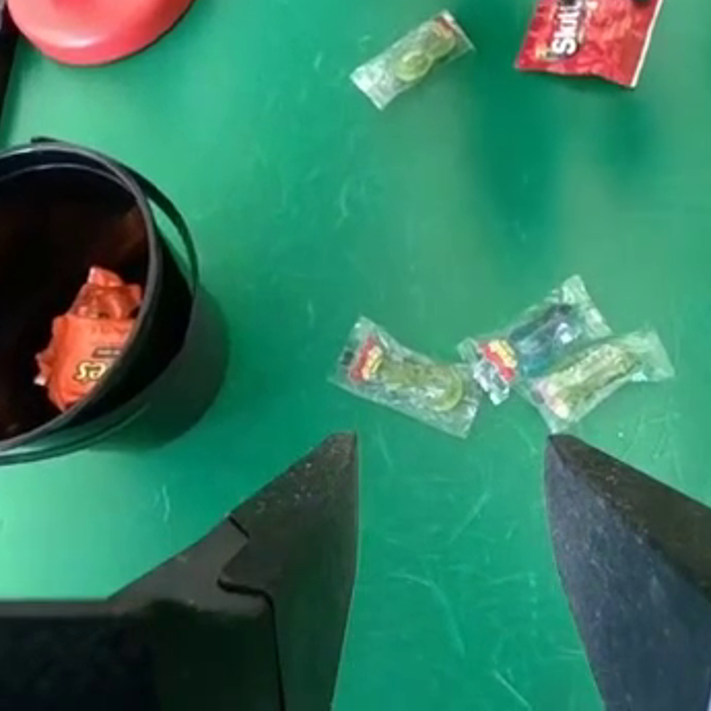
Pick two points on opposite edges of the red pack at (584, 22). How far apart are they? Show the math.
Physical size ≈ 7.2 cm
Edges: (536, 8), (647, 42)
Size in the image = √((647 − 536)² + (42 − 8)²) = 116 px
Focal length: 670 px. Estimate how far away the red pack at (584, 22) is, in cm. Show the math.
Depth = focal length × physical size ÷ size in the image = 670 × 7.2 ÷ 116 = 41.6 cm
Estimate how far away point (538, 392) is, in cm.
34.7
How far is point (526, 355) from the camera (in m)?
0.355
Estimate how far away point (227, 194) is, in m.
0.424
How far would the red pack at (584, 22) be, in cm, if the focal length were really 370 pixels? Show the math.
Depth = focal length × physical size ÷ size in the image = 370 × 7.2 ÷ 116 = 23.0 cm
